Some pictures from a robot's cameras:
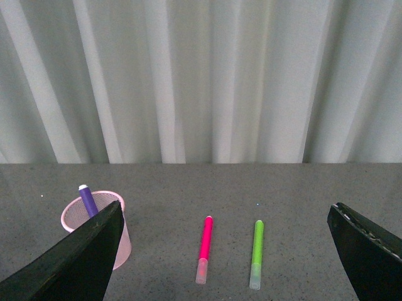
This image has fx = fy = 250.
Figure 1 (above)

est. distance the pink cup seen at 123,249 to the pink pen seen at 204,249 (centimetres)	13.1
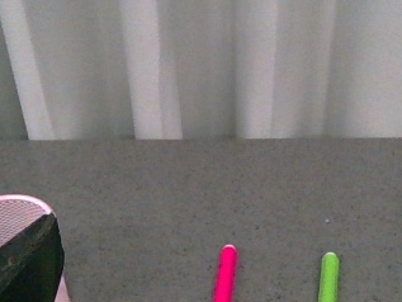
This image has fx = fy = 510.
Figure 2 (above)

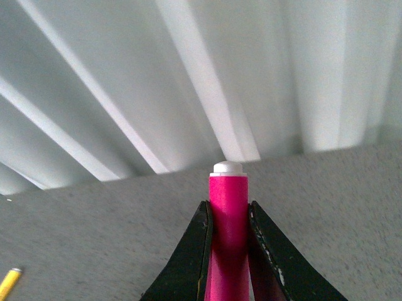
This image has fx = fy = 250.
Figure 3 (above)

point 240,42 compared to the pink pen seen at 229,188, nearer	pink pen seen at 229,188
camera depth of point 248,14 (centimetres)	28.2
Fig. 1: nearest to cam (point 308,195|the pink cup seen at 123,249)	pink cup seen at 123,249
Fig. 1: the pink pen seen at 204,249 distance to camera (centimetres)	41.4
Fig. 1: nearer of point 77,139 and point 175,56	point 175,56
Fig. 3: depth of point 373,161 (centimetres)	33.6
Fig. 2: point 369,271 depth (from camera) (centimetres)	46.8
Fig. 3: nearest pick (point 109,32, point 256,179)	point 109,32
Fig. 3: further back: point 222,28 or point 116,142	point 116,142
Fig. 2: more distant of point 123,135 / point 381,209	point 123,135
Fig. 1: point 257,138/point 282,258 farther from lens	point 257,138
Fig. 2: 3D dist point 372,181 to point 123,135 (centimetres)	35.2
